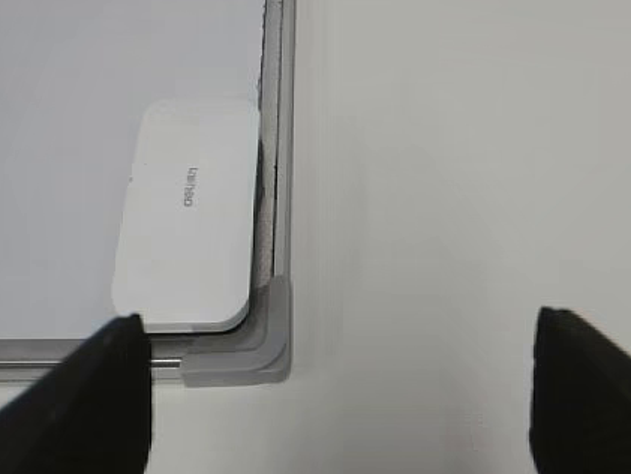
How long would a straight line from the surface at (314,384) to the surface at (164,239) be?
9.5cm
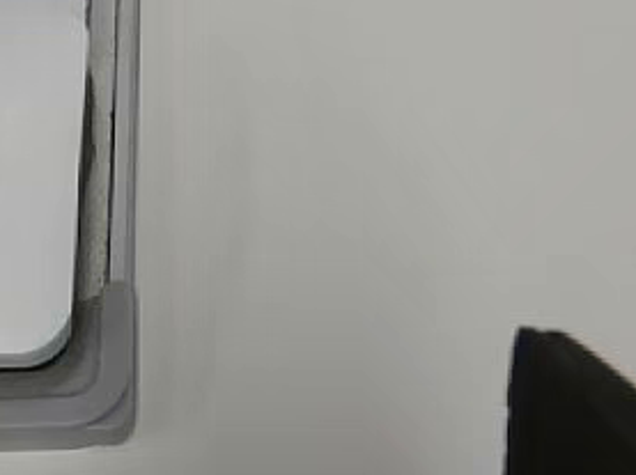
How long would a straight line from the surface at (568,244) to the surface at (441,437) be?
8.4cm
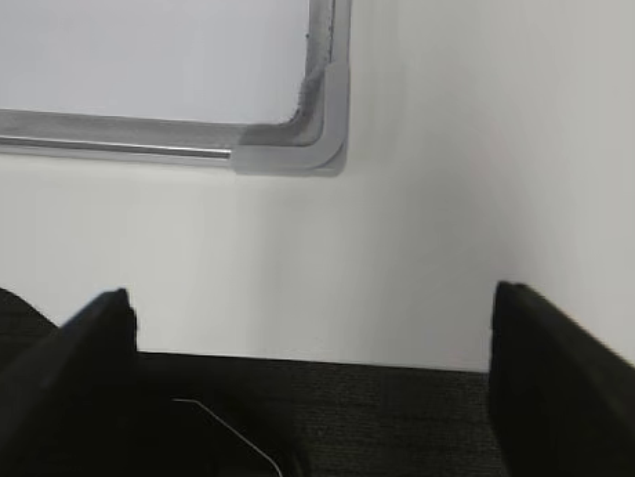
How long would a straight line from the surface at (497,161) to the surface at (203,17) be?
14.2cm
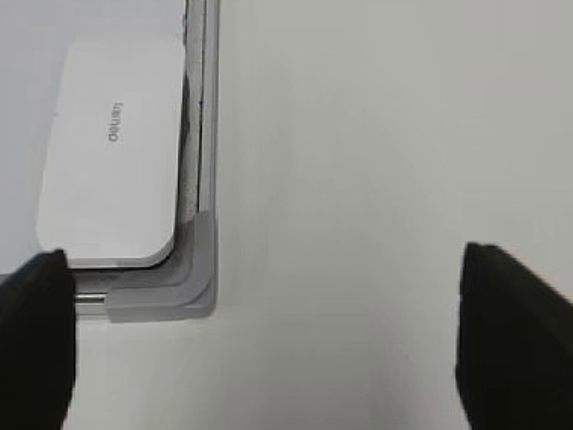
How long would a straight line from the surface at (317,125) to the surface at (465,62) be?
9.8cm
